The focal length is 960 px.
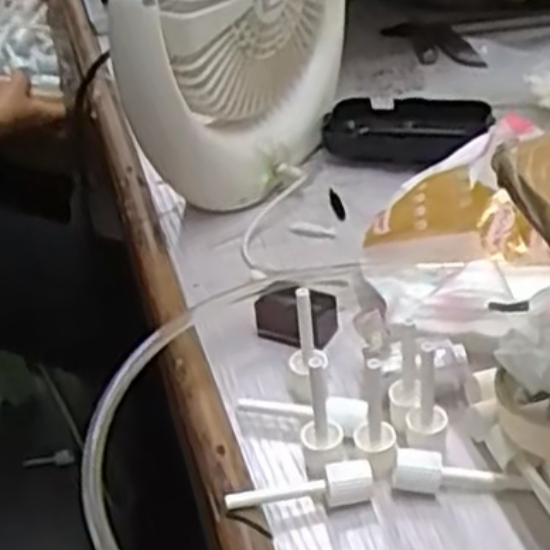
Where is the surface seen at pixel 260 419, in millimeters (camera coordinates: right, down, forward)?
(-7, 70, 463)

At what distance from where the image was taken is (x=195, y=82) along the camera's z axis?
0.572 m

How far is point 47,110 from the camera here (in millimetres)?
1022

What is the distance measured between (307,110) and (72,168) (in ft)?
1.860

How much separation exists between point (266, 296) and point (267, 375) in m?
0.043

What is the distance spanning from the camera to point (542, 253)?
526 mm

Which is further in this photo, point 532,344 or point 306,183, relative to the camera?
point 306,183

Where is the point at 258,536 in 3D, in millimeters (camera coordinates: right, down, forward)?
(-7, 112, 407)

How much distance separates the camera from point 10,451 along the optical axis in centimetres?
145.0

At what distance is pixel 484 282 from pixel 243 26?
0.208 meters

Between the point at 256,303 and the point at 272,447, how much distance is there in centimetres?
8.4

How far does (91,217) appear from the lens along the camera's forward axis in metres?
1.269

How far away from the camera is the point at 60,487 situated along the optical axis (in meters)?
1.368

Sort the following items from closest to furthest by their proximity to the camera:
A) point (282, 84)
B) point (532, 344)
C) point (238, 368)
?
point (532, 344)
point (238, 368)
point (282, 84)

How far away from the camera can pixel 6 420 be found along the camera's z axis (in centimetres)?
148.3

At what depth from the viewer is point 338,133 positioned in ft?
2.166

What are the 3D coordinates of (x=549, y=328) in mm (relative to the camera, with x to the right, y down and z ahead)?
(124, 24, 425)

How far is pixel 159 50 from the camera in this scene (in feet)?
1.790

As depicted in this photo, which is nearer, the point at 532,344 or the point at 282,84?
the point at 532,344

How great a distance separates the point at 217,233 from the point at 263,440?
0.610 ft

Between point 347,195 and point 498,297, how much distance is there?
0.180 metres

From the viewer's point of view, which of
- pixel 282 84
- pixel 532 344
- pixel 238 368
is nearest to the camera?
pixel 532 344

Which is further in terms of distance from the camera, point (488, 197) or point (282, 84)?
point (282, 84)
